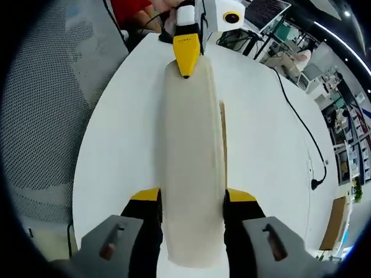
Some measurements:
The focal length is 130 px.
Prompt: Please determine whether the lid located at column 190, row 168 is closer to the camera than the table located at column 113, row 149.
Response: Yes

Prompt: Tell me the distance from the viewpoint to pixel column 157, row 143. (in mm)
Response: Roughly 192 mm.

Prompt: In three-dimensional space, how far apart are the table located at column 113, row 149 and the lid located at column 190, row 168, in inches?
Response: It's about 5.5 in.

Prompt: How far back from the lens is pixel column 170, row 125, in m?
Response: That's 0.108 m.

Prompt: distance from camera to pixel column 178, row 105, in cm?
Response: Approximately 11.0 cm.

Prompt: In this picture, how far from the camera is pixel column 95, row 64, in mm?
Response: About 185 mm from the camera.

